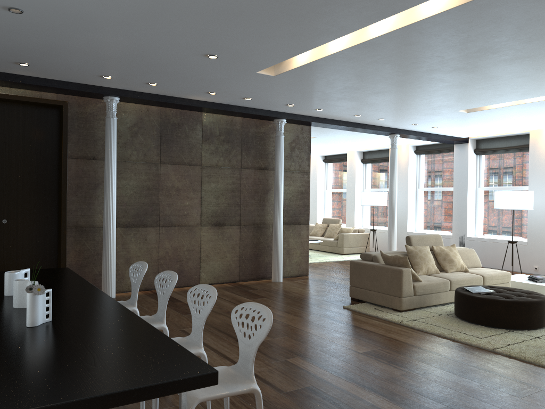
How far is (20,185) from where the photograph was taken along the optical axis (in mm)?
6626

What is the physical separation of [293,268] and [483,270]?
330 cm

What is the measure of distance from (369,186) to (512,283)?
22.7ft

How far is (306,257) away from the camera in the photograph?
9.12 metres

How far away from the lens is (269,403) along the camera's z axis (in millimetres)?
3366

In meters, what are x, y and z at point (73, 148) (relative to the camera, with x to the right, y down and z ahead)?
(-2.86, -0.80, 6.78)

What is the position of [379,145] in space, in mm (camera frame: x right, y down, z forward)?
(2921, -1602, 12856)

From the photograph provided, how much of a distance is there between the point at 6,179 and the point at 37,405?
5.78 metres

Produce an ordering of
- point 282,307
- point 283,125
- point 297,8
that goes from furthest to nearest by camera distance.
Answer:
point 283,125 → point 282,307 → point 297,8

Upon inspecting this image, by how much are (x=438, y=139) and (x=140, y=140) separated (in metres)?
6.74

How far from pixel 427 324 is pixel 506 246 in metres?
5.86

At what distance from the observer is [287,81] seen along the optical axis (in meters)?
6.13

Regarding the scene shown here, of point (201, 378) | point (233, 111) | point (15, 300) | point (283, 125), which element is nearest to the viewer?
point (201, 378)

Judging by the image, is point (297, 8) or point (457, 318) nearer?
point (297, 8)

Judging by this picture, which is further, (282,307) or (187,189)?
(187,189)

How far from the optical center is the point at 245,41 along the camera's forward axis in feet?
15.1

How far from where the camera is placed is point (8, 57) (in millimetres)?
5286

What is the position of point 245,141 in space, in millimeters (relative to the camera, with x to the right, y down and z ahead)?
(-484, -1114, 8334)

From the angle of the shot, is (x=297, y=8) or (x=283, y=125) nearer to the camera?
(x=297, y=8)

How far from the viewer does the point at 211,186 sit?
7982 mm

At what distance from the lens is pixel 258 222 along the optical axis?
28.0 ft

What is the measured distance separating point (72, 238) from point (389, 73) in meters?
4.89

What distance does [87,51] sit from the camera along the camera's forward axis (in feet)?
16.4
